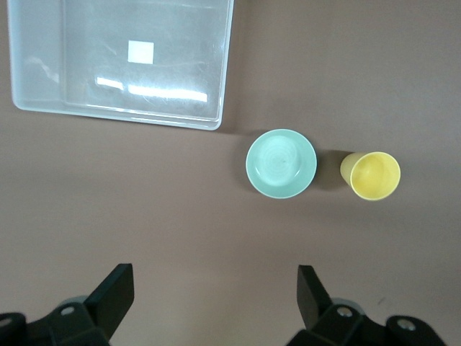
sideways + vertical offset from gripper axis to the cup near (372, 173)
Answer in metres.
It's 0.258 metres to the right and 0.038 metres up.
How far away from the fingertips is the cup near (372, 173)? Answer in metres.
About 0.425 metres from the cup near (372, 173).
